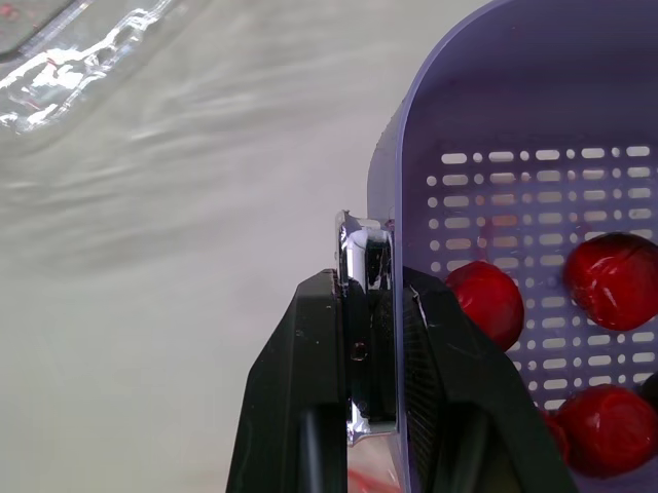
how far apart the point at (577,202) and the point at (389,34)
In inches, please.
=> About 4 in.
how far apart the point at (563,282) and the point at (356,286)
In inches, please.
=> About 4 in.
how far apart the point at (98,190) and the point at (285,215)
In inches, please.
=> About 3 in.
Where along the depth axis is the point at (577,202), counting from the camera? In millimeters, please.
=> Roughly 140 mm.
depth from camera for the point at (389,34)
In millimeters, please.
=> Estimated at 161 mm.
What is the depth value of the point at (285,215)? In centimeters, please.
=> The point at (285,215) sits about 16 cm away.
